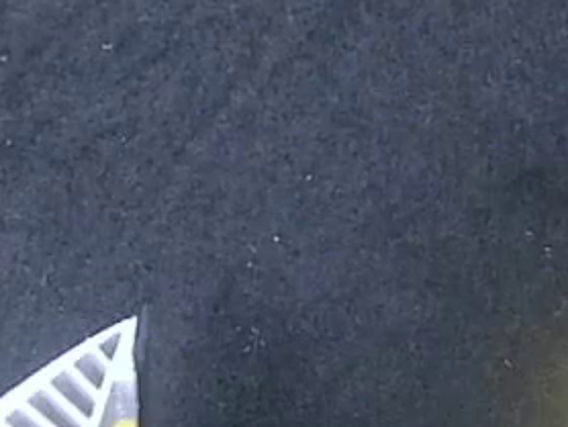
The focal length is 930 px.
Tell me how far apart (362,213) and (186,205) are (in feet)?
0.106

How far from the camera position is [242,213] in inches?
6.52

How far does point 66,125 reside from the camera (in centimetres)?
16.0

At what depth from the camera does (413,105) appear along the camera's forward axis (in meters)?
0.176

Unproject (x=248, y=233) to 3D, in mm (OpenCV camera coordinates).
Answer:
(-6, 4, 165)

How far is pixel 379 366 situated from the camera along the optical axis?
0.168 metres

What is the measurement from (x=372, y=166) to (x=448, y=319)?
0.103ft

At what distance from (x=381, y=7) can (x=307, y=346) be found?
65 millimetres

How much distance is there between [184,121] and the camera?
6.49 inches

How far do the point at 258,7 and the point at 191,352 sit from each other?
64 millimetres

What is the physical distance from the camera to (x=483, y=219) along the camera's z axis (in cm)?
17.6

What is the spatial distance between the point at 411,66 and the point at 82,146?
0.063 meters

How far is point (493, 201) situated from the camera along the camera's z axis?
177mm

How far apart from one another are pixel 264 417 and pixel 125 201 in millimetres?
45

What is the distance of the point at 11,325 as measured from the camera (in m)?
0.154

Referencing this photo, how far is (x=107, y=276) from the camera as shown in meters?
0.159

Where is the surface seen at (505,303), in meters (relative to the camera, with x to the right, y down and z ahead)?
(0.041, 0.017, 0.175)

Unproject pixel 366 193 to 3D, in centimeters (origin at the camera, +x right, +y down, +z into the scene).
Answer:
(1.5, -0.4, 17.1)
